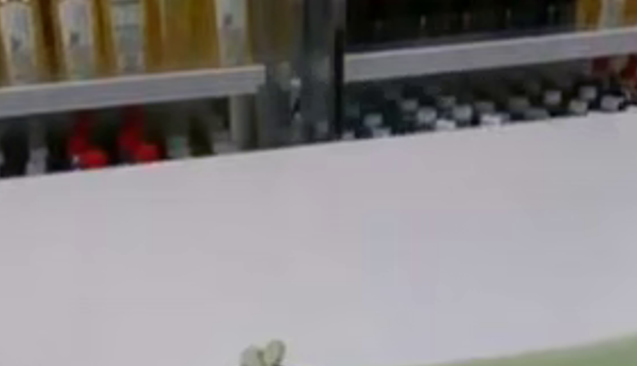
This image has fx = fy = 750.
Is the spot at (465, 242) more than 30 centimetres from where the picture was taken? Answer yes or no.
Yes.
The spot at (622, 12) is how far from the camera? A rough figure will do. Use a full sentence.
The z-distance from the camera to the spot at (622, 12) is 128 centimetres.
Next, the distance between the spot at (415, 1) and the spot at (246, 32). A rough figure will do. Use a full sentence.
Going straight from the spot at (415, 1) to the spot at (246, 32) covers 27 centimetres.
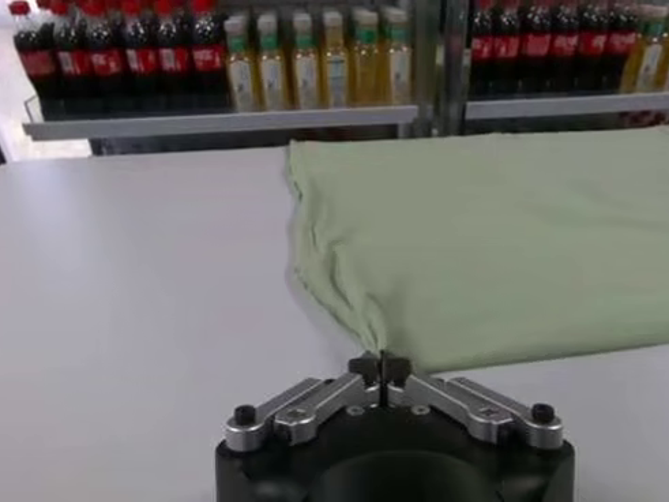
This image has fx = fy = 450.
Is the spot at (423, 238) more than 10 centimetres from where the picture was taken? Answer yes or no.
Yes.
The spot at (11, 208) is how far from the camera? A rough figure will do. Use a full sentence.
The z-distance from the camera to the spot at (11, 208) is 40 centimetres.
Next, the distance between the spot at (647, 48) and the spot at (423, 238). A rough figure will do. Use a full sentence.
Going straight from the spot at (647, 48) to the spot at (423, 238) covers 109 centimetres.
